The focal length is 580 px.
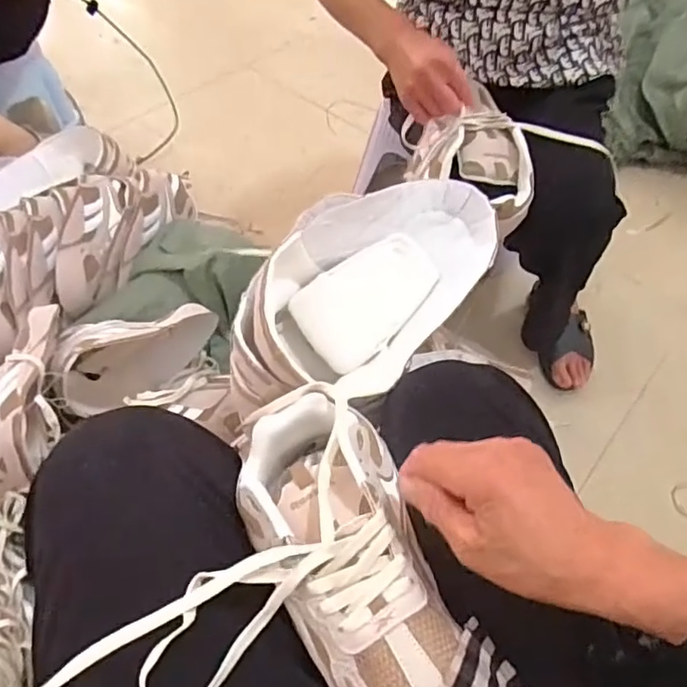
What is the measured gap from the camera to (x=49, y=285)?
879 millimetres

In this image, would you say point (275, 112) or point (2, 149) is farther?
point (275, 112)

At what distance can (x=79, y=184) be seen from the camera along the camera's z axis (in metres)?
0.931

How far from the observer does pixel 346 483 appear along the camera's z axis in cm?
39.4

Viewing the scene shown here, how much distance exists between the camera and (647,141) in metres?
1.349

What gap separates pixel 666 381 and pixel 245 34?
1676 mm

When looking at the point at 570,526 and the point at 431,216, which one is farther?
the point at 431,216

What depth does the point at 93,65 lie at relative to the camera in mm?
1386

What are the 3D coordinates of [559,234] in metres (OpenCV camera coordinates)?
(0.283, -0.142, 0.762)

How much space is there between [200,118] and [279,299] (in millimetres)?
961

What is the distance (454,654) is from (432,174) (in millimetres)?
501

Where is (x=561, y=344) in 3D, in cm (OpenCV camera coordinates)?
(36.6, 0.2, 97.7)

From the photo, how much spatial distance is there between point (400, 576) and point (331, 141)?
1184 millimetres

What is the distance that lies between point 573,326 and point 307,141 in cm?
74.4

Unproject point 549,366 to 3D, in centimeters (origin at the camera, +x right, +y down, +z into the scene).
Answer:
(34.5, 3.9, 97.4)

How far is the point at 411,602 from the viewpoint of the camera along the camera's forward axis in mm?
335

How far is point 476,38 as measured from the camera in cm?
82.7

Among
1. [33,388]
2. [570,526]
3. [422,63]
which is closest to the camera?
[570,526]

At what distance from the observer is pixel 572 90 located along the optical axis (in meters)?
0.823

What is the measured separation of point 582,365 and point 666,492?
22.8 cm

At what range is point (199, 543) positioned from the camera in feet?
1.211

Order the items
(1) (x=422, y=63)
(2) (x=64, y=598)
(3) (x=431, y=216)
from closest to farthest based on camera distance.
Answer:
(2) (x=64, y=598), (3) (x=431, y=216), (1) (x=422, y=63)

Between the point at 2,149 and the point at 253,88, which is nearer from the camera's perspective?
the point at 2,149
